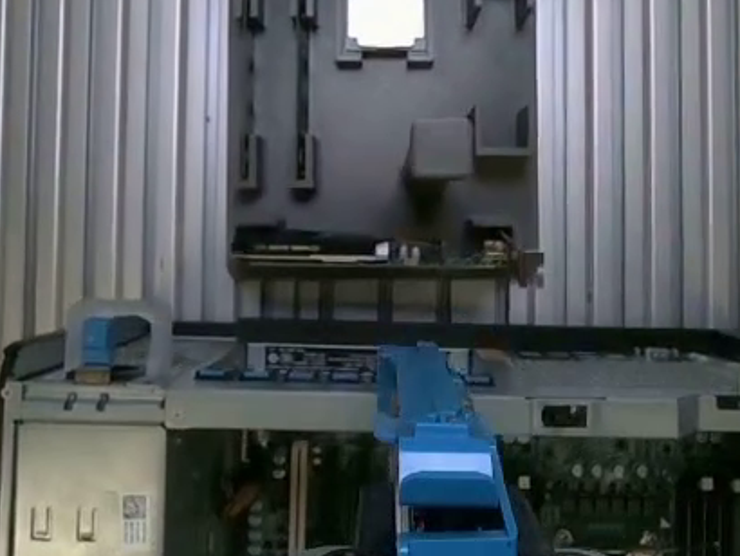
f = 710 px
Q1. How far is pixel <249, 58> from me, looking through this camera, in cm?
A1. 46.1 cm.

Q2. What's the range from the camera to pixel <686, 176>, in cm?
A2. 47.1 cm.

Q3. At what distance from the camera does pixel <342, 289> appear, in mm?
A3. 476 mm.

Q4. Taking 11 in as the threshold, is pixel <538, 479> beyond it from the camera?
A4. Yep.

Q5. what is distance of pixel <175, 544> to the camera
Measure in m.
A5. 0.336 m.

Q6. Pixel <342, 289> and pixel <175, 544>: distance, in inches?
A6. 7.6 in.

